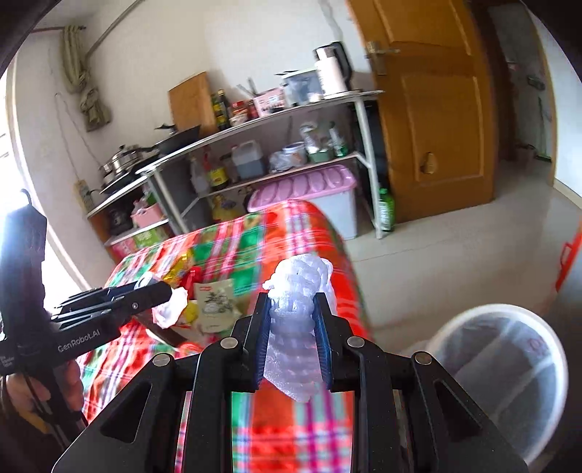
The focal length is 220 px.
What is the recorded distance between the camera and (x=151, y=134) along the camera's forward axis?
121.5cm

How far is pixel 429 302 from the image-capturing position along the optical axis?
0.74m

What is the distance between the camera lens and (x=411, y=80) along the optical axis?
28.47 inches

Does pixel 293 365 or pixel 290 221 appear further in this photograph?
pixel 290 221

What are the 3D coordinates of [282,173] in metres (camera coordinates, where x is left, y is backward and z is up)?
(0.039, -1.216, 0.401)

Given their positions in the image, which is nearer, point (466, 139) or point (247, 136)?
point (466, 139)

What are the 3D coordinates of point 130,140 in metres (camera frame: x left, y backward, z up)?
(1.179, -1.217, 0.772)

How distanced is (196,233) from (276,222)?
20.8cm

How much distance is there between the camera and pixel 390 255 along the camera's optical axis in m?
1.01

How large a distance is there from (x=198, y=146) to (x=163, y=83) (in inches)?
27.93

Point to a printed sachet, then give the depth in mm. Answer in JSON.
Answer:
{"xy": [215, 302], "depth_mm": 286}

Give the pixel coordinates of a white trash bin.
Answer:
(509, 368)

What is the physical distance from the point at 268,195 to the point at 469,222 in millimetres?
1173

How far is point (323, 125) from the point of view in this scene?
1067mm

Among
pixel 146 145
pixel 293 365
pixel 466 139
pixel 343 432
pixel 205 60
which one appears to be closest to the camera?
pixel 293 365

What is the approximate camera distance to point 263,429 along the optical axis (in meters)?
0.15

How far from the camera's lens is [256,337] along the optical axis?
0.08 metres

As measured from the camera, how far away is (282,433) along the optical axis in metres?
0.14

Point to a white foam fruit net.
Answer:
(298, 320)

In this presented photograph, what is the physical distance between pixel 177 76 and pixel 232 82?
0.41m
